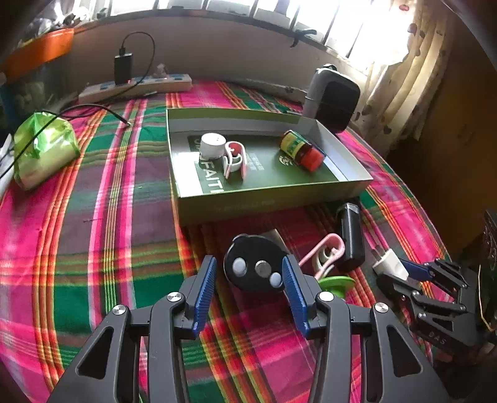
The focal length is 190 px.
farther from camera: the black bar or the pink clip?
the pink clip

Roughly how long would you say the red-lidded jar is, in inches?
2.4 inches

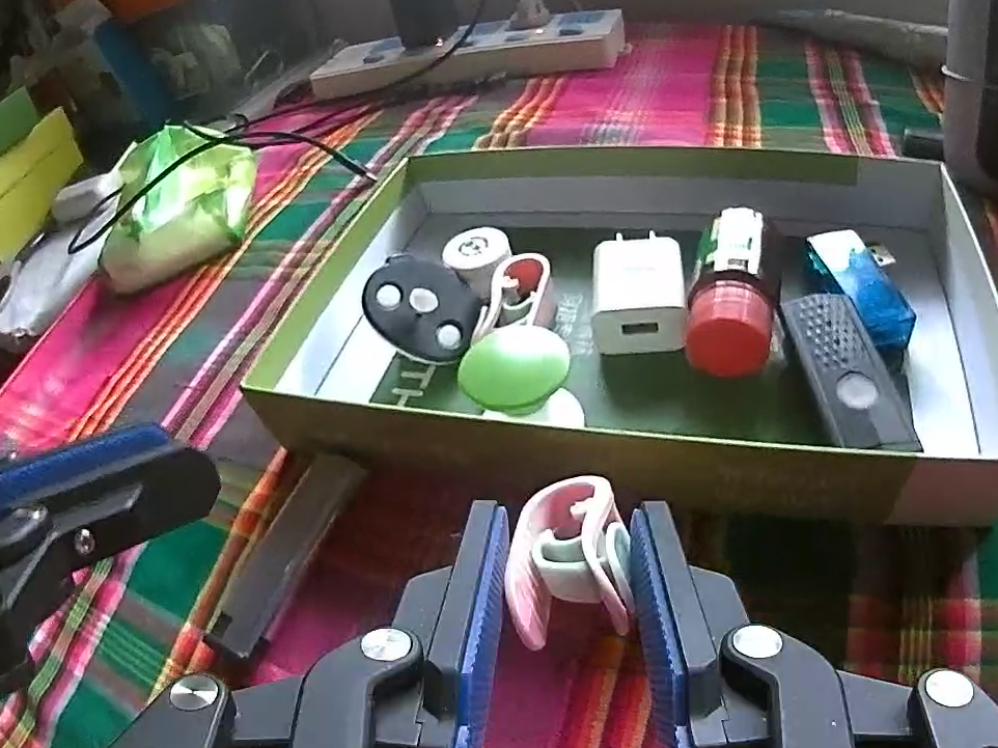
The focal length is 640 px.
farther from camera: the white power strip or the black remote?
the white power strip

